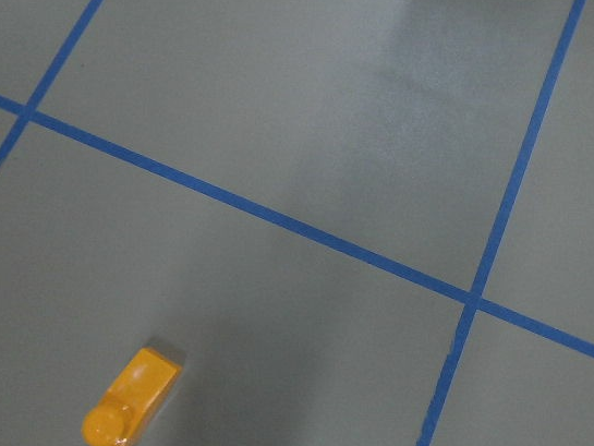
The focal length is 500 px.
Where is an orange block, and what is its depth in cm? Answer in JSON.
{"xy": [114, 424], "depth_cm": 32.4}
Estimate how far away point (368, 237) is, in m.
0.410
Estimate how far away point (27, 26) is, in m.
0.438
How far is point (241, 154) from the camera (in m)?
0.421
